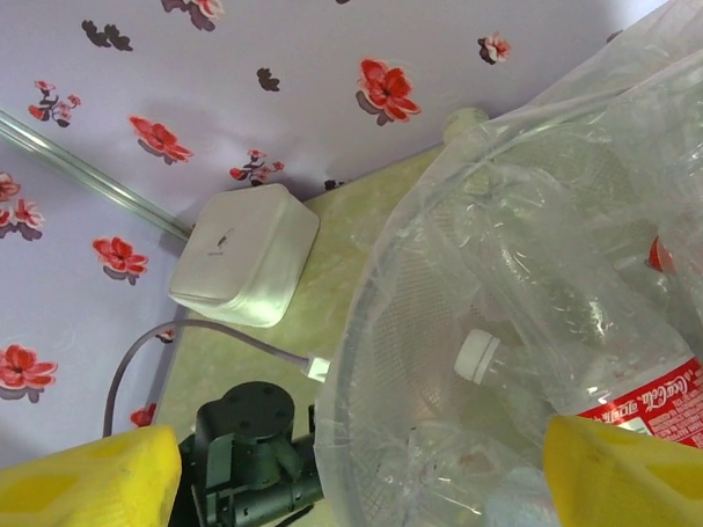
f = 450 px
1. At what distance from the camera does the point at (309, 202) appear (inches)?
33.4 inches.
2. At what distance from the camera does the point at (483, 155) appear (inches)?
9.6 inches.
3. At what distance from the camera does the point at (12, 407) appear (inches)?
28.9 inches.
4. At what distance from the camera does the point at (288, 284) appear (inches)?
29.1 inches.
